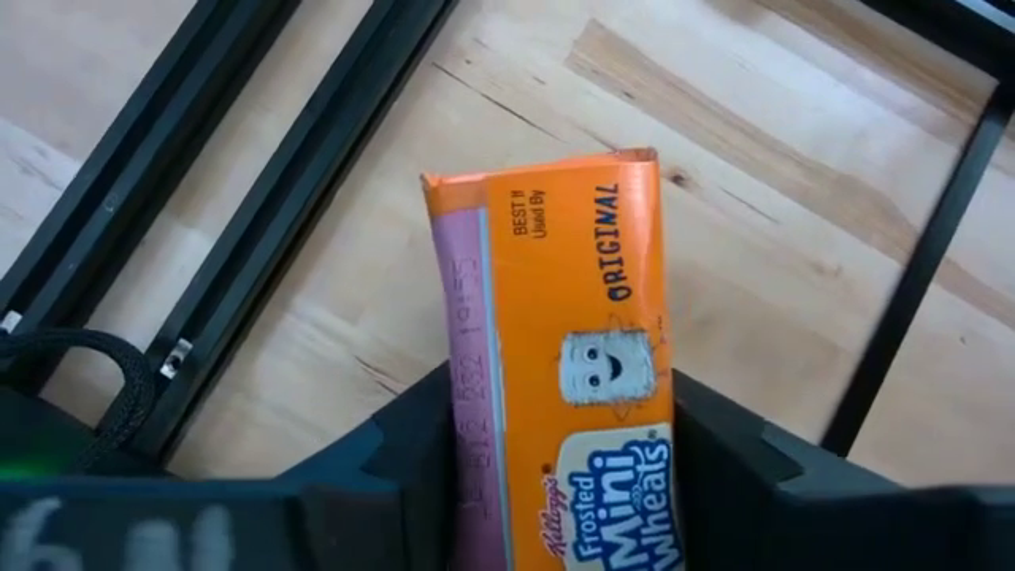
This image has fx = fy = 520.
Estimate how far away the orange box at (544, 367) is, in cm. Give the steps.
Physical size: about 3.2 cm
Endpoints: (452, 375), (670, 358)
Size in pixels = sqrt((670 - 452)^2 + (375 - 358)^2) = 219 px
Distance from the camera = focal length * physical size / size in pixels = 520 * 3.2 / 219 = 7.6 cm
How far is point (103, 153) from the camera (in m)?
0.183
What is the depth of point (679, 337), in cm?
20.6
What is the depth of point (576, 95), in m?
0.213
